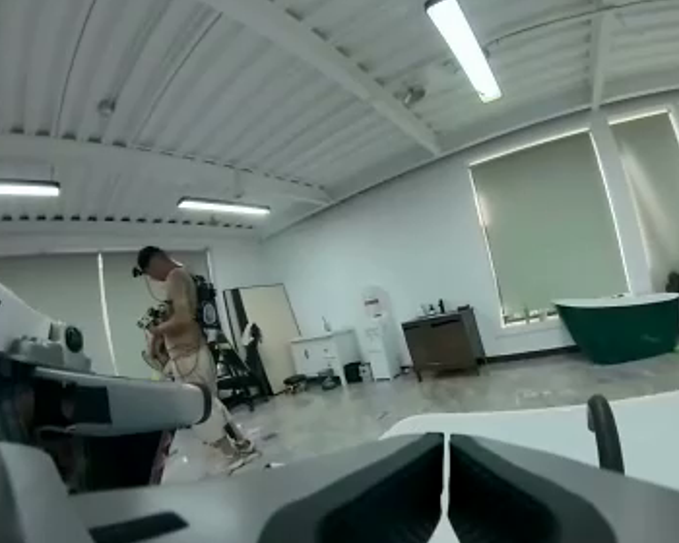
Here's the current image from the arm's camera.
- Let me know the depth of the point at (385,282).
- ~16 feet
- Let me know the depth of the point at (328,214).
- ~18 feet
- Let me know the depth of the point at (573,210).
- ~10 feet
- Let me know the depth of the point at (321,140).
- ~12 feet
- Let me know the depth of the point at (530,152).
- ~11 feet
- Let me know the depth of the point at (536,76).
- ~8 feet
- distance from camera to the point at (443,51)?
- ~7 feet
